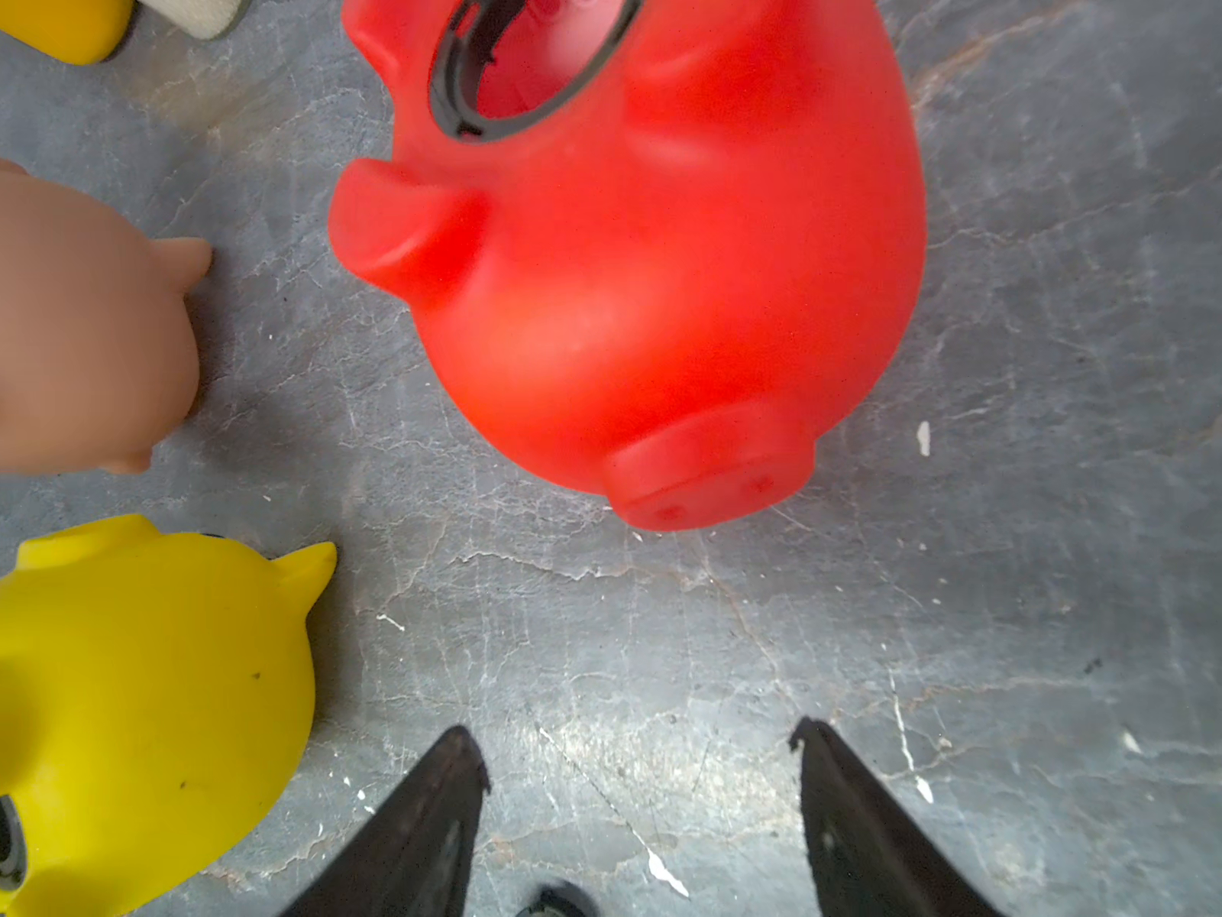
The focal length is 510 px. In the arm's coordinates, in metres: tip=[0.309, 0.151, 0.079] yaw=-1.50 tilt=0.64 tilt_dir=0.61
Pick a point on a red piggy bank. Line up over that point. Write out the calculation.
Red piggy bank: pixel (638, 218)
Spot straight below the gripper: (721, 648)
Offset right in the picture ≈ 0.012 m (measured parallel to the ground, though from here the point appears left of the landing spot)
Offset up in the picture ≈ 0.078 m
Picture right, in the arm's axes = (cos(yaw), sin(yaw)) = (cos(-1.50), sin(-1.50)) = (0.071, -0.997)
Picture up, in the arm's axes = (-sin(yaw), cos(yaw)) = (0.997, 0.071)
Move = offset right × picture right + offset up × picture up = 0.012 × (0.071, -0.997) + 0.078 × (0.997, 0.071) = (0.079, -0.006) m
New position = tip + move = (0.309, 0.151) + (0.079, -0.006) = (0.388, 0.145) m
Length of the move = √(0.079² + (-0.006)²) = 0.079 m
Lined up to begin with (within 0.02 m)? 0.079 ≥ 0.02, so no
